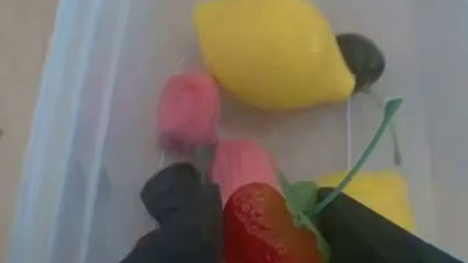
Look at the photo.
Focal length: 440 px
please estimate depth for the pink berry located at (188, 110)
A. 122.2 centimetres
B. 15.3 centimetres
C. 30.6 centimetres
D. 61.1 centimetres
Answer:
B
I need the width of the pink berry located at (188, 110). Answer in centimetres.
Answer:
2.2 centimetres
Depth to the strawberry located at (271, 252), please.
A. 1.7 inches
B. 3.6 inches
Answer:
B
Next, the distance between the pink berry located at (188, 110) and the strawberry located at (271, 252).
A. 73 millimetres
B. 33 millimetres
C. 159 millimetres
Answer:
A
